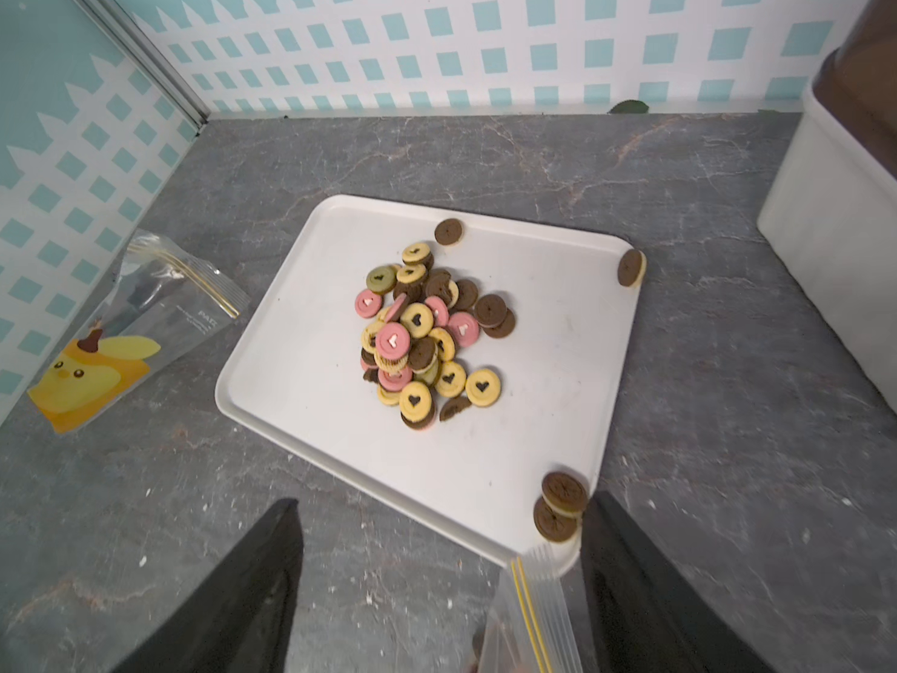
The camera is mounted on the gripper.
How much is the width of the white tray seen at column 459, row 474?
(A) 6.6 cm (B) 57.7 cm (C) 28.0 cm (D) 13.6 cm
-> C
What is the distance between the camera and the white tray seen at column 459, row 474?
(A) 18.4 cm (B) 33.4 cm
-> B
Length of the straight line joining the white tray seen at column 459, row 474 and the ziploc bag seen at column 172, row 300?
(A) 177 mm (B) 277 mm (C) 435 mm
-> C
